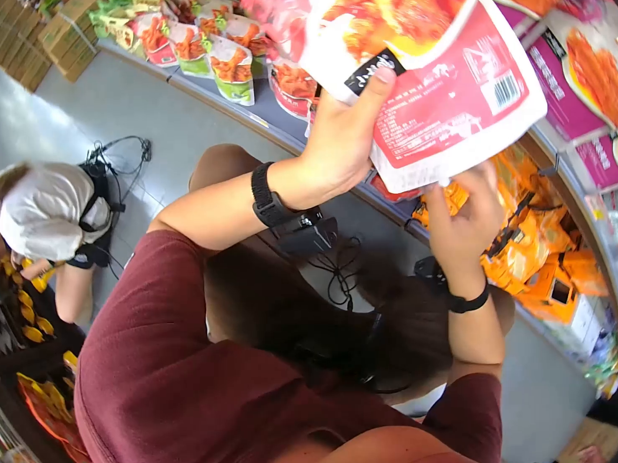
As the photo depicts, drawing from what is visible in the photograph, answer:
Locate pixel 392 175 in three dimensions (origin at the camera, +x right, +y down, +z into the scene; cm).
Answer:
(7.7, -5.0, 22.3)

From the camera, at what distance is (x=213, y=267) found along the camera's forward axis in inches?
14.96

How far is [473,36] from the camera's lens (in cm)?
12.2

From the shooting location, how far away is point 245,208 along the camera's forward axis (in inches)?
10.56

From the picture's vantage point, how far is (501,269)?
0.656 metres

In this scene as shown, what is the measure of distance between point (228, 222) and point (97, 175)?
894 millimetres

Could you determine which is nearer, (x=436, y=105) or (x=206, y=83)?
(x=436, y=105)

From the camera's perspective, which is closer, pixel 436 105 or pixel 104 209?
pixel 436 105

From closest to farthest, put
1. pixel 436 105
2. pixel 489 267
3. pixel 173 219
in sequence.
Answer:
1. pixel 436 105
2. pixel 173 219
3. pixel 489 267

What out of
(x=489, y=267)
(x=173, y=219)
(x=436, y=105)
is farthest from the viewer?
(x=489, y=267)

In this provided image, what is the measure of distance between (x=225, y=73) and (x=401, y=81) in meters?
0.634

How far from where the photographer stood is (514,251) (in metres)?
0.589

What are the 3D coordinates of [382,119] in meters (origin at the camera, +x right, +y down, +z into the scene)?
(0.061, -0.092, 0.193)

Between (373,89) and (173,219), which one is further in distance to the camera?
(173,219)

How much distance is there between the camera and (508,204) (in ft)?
1.835

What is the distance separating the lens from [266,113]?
71.9 cm

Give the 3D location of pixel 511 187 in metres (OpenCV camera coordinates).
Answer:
(0.563, -0.112, 0.543)

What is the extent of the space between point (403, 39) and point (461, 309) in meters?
0.298

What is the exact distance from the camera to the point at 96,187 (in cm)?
71.9

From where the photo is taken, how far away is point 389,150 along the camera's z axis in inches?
8.18

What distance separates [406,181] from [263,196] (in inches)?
5.33

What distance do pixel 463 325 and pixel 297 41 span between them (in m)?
0.379

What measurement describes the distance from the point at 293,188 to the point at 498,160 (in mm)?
610
